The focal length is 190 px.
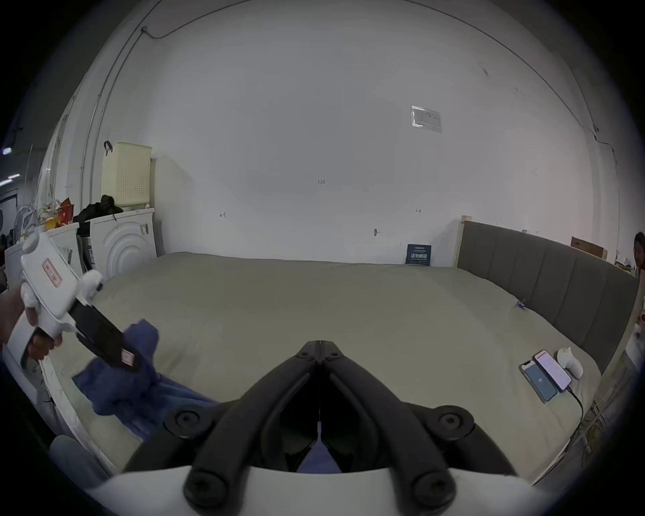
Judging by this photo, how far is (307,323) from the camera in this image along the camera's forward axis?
505mm

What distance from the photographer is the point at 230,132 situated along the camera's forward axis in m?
0.965

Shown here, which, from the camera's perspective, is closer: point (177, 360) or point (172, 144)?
point (177, 360)

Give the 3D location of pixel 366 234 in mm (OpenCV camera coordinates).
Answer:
(263, -145, 1116)

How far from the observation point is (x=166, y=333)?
1.221ft

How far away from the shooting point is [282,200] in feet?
3.544

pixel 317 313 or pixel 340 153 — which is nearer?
pixel 317 313

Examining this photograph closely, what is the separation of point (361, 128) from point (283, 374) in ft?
4.016

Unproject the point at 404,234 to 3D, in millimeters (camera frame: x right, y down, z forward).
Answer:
(504, -148, 1106)

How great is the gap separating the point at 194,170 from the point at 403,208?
4.639 ft

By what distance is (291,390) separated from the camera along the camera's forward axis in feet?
0.207

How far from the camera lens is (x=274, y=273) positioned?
871 mm

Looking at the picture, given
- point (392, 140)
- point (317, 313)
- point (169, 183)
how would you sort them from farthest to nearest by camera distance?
point (169, 183) → point (392, 140) → point (317, 313)

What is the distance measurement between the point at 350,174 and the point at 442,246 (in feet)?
2.494

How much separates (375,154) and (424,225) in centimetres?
53.4

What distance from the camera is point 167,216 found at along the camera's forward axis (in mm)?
1125

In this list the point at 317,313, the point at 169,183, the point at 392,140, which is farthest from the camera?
the point at 169,183

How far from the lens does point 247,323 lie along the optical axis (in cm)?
47.8

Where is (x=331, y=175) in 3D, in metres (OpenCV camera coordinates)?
(0.048, -0.480, 1.032)

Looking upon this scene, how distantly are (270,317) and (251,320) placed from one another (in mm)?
55

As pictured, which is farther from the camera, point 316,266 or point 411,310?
point 316,266

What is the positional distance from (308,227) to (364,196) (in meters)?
0.376

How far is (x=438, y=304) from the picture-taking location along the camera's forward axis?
0.597 metres
